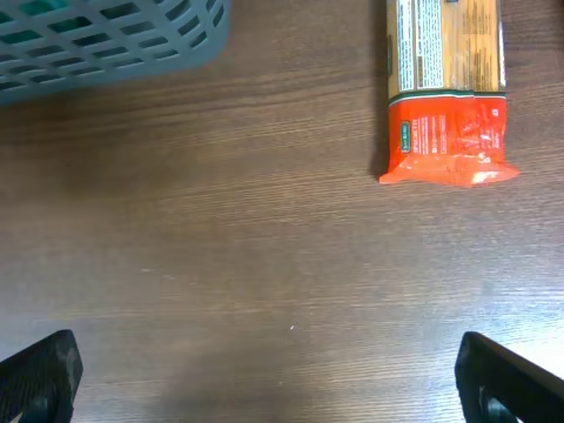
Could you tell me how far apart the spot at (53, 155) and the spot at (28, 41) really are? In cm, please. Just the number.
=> 14.8
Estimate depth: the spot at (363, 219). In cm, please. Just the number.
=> 32.4
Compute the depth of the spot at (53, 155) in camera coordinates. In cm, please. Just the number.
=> 36.6
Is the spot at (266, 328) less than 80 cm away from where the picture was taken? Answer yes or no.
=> yes
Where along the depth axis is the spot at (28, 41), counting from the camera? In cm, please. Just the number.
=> 24.3
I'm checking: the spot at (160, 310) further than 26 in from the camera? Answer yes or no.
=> no
